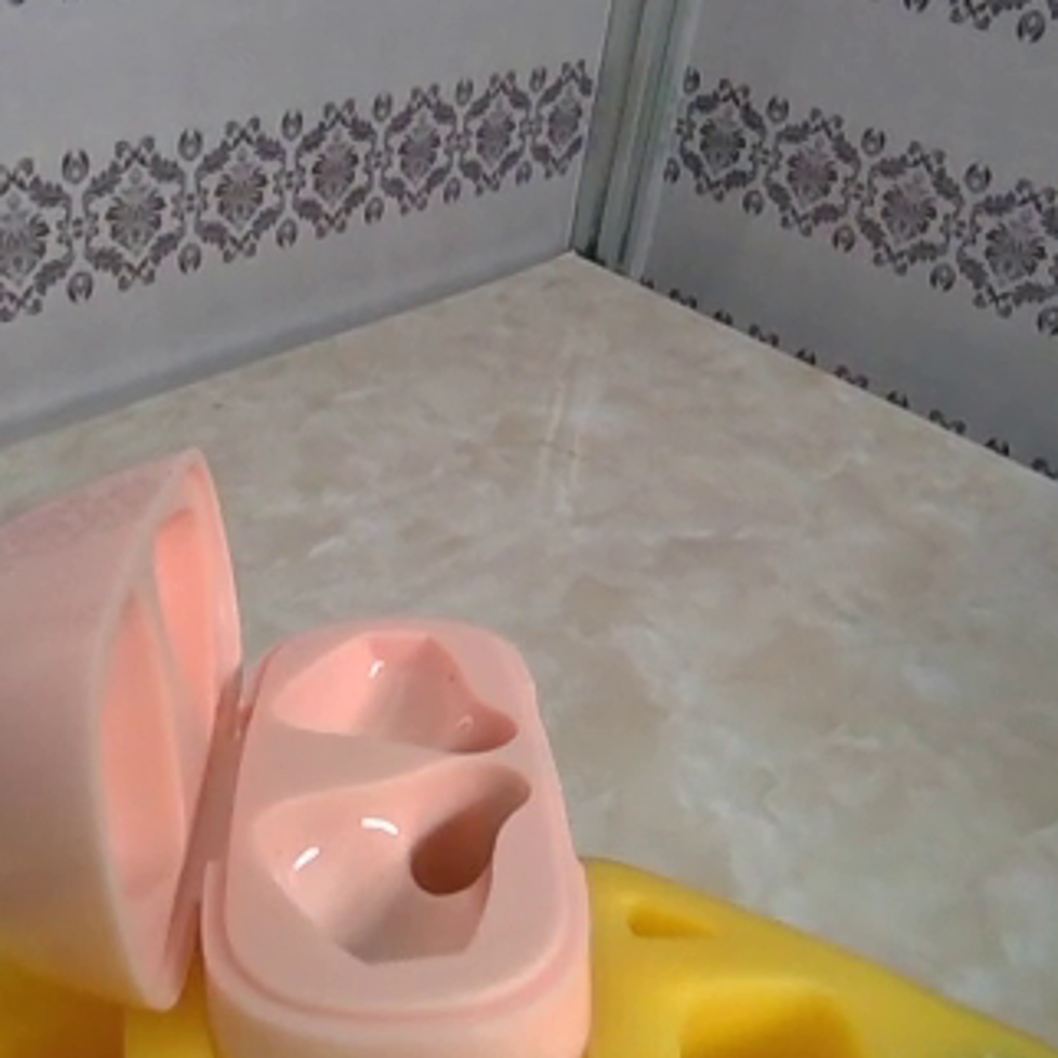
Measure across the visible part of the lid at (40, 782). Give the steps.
True size ≈ 2.9 cm
Endpoints: (9, 948), (97, 480)
Size in the image = sqrt((97 - 9)^2 + (948 - 480)^2) = 476 px
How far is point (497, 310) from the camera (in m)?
0.701
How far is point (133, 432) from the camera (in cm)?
55.8
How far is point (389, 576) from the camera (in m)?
0.491
